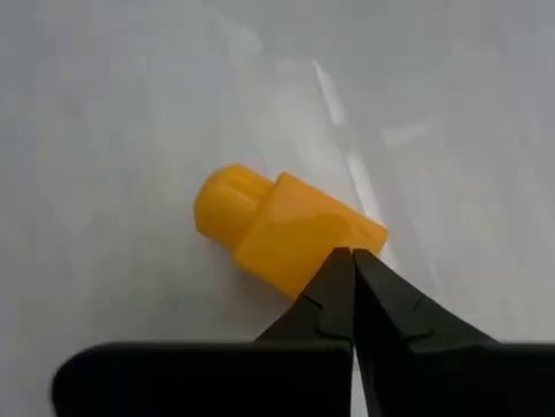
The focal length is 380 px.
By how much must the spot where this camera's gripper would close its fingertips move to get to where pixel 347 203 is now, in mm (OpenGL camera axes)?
(7, 20, -36)

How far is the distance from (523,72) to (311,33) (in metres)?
0.092

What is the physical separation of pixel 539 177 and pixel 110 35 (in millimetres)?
183

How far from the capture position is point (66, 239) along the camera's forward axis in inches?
5.66

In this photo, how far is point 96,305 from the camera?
5.51 inches

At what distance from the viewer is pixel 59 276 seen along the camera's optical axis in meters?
0.142

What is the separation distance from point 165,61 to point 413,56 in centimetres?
10.1

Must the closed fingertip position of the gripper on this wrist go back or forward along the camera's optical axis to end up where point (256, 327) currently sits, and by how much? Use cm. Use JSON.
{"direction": "forward", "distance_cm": 3.0}

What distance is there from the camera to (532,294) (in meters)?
0.137

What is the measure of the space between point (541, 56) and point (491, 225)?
0.079 metres

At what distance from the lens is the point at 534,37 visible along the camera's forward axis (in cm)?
15.2

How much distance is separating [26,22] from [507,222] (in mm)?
207

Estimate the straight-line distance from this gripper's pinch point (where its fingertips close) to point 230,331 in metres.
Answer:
0.054

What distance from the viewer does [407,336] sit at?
0.195ft

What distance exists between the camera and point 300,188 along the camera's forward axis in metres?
0.111

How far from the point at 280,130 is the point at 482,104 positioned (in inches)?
3.34

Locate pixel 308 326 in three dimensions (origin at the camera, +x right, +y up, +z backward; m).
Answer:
(0.005, -0.020, -0.063)

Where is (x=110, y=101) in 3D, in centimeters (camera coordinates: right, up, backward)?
(-6.5, 4.2, -15.1)

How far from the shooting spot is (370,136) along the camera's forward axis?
0.147 m

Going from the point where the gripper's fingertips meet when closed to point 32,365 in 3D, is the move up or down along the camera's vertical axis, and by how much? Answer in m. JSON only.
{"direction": "down", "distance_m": 0.036}

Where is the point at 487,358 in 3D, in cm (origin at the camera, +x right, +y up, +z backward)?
(2.2, -1.6, -3.7)

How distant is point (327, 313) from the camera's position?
0.067 m
